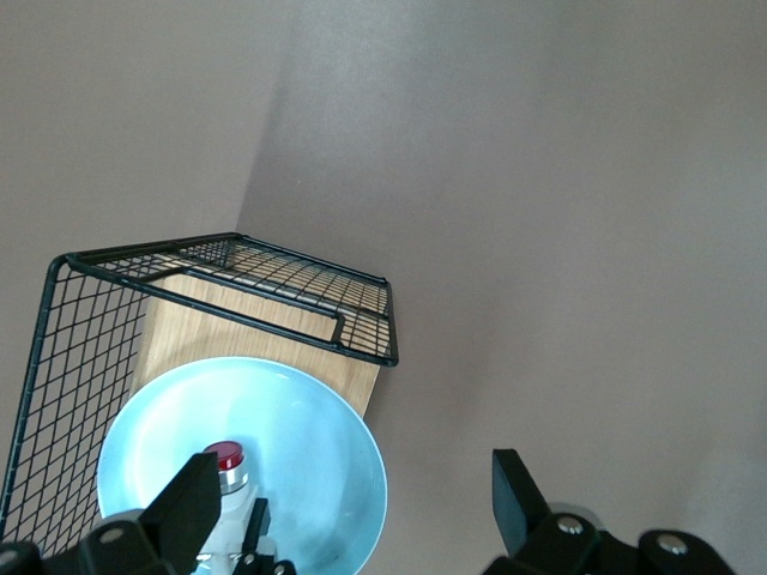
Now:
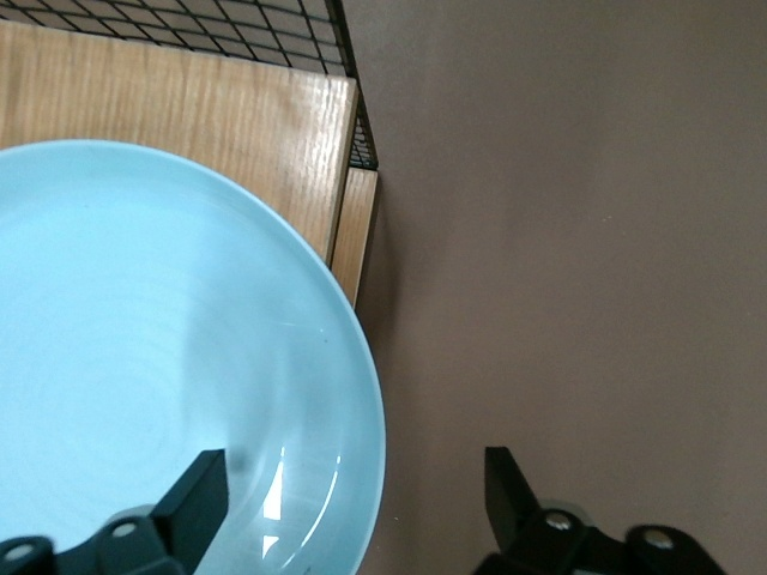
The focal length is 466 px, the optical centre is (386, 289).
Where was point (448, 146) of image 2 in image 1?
[438, 272]
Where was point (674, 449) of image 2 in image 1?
[553, 482]
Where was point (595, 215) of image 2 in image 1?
[529, 330]
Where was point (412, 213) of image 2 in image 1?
[407, 314]
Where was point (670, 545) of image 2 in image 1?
on the gripper
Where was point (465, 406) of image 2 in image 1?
[424, 441]
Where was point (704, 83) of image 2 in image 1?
[615, 254]
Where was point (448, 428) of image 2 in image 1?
[411, 453]
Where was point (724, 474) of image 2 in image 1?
[581, 500]
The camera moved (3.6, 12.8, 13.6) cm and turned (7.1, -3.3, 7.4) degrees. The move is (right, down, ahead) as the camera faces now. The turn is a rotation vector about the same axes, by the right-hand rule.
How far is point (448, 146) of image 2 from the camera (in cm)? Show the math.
In image 1: (438, 272)
Lens distortion: small
With the camera's turn undone = (438, 272) rotated by (-7.1, 3.3, -7.4) degrees = (467, 321)
Shift in y = 321 - 146 = 175 px
Pixels from centre = 321 - 289 = 32 px
Depth = (focal length × move down - pixels from centre × move ahead) / shift = (466 × 12.8 - 32 × 13.6) / 175 = (5964.8 - 435.2) / 175 = 5529.6 / 175 = 31.6 cm
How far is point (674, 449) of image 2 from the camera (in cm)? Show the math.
In image 1: (553, 482)
Lens distortion: small
With the camera's turn undone = (553, 482) rotated by (-7.1, 3.3, -7.4) degrees = (625, 532)
Shift in y = 532 - 449 = 83 px
Pixels from centre = 532 - 289 = 243 px
Depth = (focal length × move down - pixels from centre × move ahead) / shift = (466 × 12.8 - 243 × 13.6) / 83 = (5964.8 - 3304.8) / 83 = 2660 / 83 = 32.0 cm
